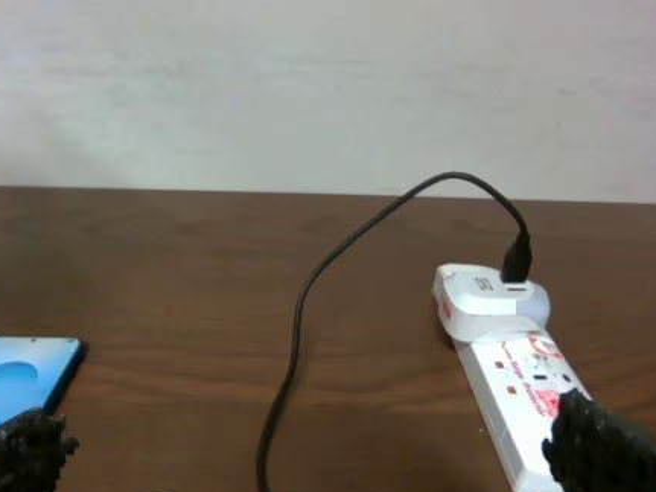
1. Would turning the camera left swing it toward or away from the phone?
Toward.
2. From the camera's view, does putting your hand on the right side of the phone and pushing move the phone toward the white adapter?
No.
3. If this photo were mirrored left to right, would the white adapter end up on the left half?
Yes.
